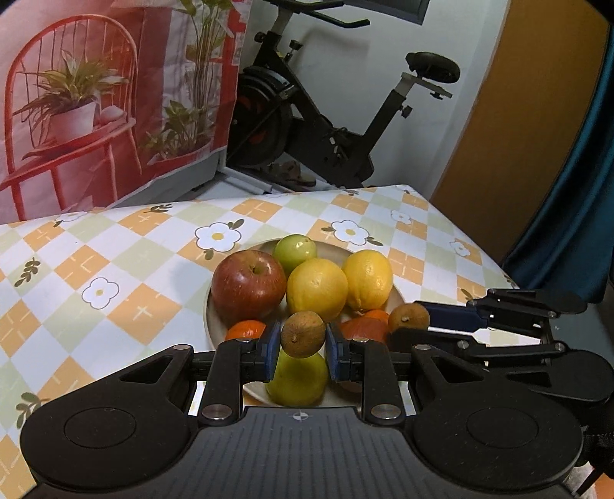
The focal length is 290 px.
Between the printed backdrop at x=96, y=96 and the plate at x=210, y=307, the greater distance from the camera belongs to the printed backdrop.
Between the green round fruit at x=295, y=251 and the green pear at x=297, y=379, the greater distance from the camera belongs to the green round fruit.
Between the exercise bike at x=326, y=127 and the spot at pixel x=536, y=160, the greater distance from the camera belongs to the exercise bike at x=326, y=127.
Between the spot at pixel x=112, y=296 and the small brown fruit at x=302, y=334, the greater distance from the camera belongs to the spot at pixel x=112, y=296.
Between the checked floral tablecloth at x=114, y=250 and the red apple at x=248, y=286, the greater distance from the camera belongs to the checked floral tablecloth.
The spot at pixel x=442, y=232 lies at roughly 45.6 cm from the camera.
